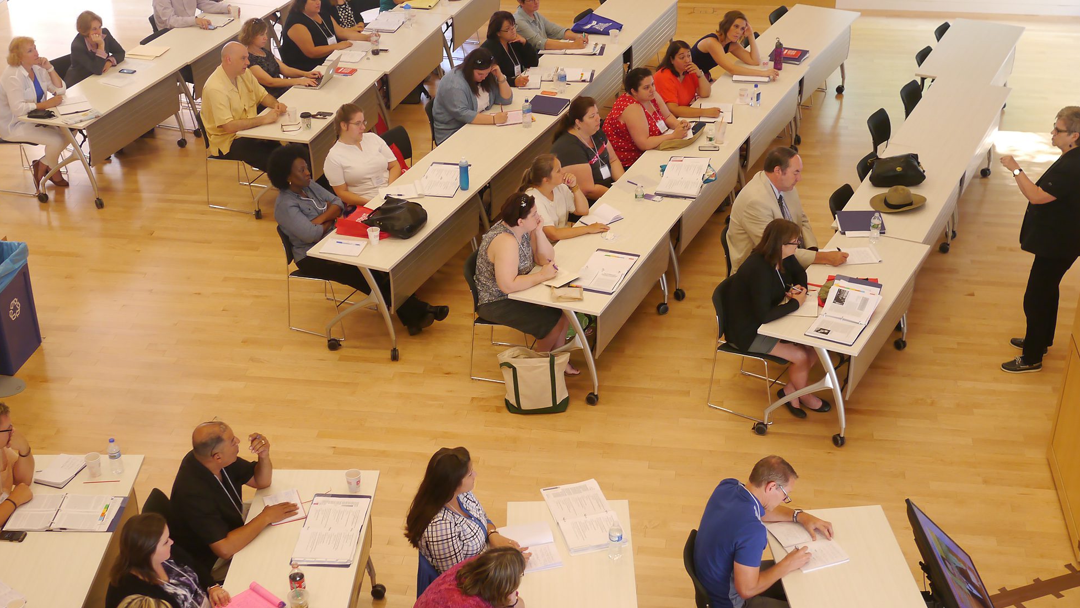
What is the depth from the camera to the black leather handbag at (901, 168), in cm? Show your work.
Edge pixels: (869, 176), (924, 169)
True span parallel to the image plane: about 37.6 cm
Span in the image = sqrt((924 - 869)^2 + (176 - 169)^2) = 55 px
Focal length: about 1150 px
Distance from the camera = focal length * true span / span in the image = 1150 * 37.6 / 55 = 786.2 cm
